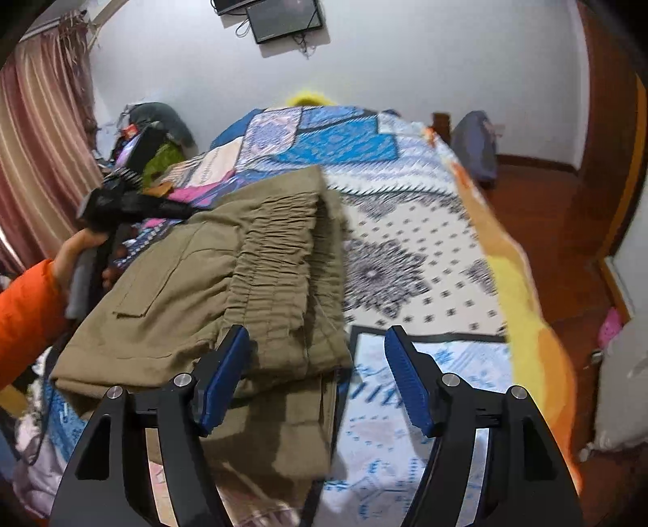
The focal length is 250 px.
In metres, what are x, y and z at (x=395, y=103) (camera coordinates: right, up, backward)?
(0.476, 0.994, -1.209)

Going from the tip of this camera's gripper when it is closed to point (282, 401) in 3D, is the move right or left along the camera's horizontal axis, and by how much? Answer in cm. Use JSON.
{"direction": "left", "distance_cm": 2.0}

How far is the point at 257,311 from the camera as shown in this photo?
140 millimetres

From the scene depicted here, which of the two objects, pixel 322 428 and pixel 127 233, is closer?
pixel 322 428

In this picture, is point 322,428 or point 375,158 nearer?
point 322,428

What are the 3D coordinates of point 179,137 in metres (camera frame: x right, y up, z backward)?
(-0.986, 0.949, -1.422)

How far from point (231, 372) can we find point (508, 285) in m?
0.24

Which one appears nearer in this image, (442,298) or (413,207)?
(442,298)

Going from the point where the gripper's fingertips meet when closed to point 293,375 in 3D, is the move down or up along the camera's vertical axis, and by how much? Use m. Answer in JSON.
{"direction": "down", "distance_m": 0.021}

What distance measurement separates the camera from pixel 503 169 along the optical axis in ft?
4.06

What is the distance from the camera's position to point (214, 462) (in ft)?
0.33

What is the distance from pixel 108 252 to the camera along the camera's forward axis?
0.627ft

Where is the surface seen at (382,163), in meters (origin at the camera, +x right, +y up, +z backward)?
(0.109, 0.177, -0.381)

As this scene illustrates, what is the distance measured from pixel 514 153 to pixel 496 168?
474mm

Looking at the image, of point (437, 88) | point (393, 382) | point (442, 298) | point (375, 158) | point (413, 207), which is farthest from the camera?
point (437, 88)

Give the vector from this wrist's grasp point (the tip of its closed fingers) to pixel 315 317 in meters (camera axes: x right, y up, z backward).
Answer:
(-0.002, 0.007, -0.022)

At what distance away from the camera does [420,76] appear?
1.04 m

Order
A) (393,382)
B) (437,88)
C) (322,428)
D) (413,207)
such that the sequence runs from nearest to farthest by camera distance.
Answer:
(322,428)
(393,382)
(413,207)
(437,88)

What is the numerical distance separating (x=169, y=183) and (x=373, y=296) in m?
0.98

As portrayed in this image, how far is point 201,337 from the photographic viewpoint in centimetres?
13.8

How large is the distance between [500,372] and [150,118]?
2009 mm

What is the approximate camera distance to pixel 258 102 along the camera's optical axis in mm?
1313

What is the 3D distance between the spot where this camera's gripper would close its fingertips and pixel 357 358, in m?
0.04

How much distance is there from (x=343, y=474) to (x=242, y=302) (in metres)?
0.12

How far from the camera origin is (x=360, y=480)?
0.331ft

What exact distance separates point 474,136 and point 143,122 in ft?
6.93

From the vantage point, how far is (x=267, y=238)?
6.90 inches
